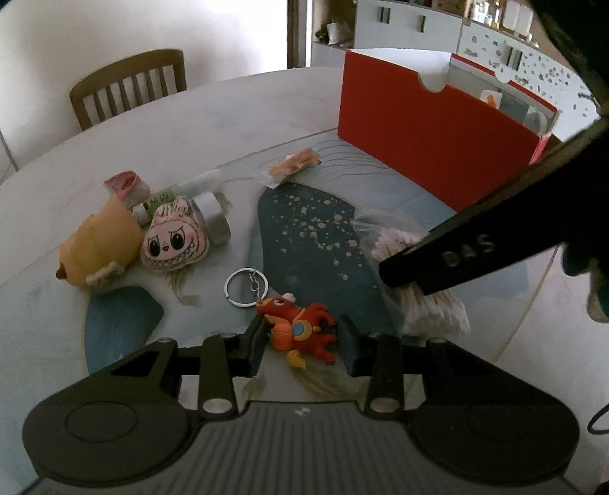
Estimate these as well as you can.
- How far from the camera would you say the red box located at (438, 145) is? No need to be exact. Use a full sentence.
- The range from the camera to the red box located at (438, 145) is 22 centimetres.
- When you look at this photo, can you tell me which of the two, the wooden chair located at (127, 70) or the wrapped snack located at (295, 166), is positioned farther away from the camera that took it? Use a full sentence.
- Measured from the camera, the farther of the wooden chair located at (127, 70) and the wrapped snack located at (295, 166) is the wooden chair.
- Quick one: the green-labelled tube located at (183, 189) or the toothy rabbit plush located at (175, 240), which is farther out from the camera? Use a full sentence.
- Of the two, the toothy rabbit plush located at (175, 240) and the green-labelled tube located at (183, 189), the farther is the green-labelled tube.
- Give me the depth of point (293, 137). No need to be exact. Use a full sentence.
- Measured from the camera, point (293, 137) is 31 centimetres away.
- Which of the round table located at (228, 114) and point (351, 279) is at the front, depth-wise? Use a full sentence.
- The round table located at (228, 114) and point (351, 279) differ in depth, and the closer of them is point (351, 279).
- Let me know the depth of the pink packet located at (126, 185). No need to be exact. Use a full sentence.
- The z-distance from the camera to the pink packet located at (126, 185) is 22 centimetres.
